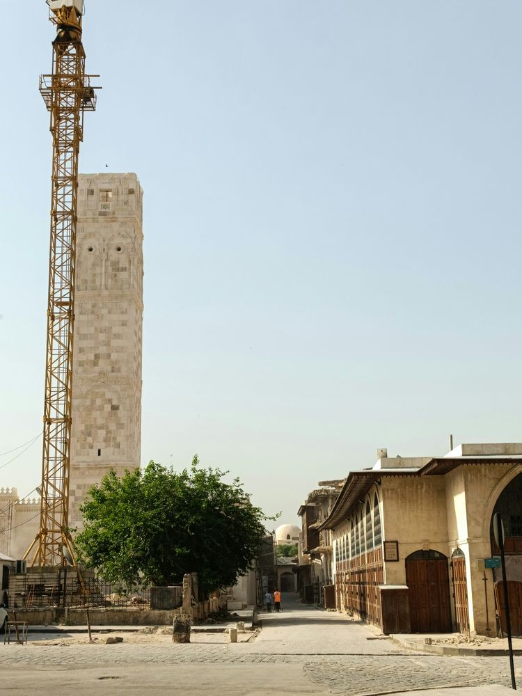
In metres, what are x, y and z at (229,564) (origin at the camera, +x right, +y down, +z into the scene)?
(-1.24, 8.50, 31.95)

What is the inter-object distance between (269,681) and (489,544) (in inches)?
366

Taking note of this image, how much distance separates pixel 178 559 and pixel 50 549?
22.0 m

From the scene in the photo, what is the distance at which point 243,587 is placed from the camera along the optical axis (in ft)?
159

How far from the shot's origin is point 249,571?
50.1 metres

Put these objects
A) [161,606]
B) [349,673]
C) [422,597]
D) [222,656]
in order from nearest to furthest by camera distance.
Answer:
[349,673] < [222,656] < [422,597] < [161,606]

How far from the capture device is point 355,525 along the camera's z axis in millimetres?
32531

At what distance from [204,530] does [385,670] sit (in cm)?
1764

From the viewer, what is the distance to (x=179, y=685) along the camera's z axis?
12148 millimetres

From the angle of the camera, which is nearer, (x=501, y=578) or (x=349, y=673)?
(x=349, y=673)

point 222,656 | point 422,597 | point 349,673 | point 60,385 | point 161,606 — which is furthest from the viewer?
point 60,385

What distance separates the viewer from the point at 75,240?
5403 centimetres

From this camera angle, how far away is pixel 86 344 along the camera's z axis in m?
56.2

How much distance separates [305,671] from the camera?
1411 centimetres

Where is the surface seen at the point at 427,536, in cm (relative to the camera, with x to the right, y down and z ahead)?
(464, 524, 2261)

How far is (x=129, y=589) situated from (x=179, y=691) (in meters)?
22.7

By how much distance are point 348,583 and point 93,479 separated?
886 inches

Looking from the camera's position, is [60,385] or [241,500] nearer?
[241,500]

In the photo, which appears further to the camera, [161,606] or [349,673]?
[161,606]

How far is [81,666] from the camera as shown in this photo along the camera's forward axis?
49.9 ft

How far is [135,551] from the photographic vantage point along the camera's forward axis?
1217 inches

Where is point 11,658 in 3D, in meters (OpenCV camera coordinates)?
(-5.19, 6.46, 16.89)

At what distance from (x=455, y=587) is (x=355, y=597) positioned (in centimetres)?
1273
